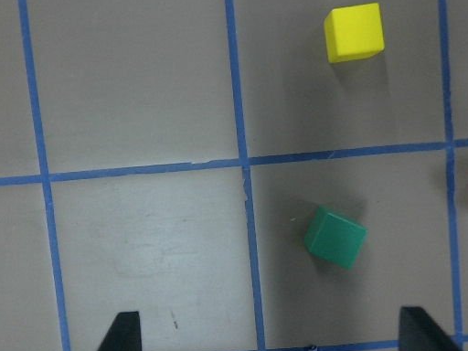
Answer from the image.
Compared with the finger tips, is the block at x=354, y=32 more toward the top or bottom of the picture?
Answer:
top
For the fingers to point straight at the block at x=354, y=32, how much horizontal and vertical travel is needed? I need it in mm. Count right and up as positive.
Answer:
[+110, +163]
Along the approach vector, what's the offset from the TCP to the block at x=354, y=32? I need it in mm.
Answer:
300
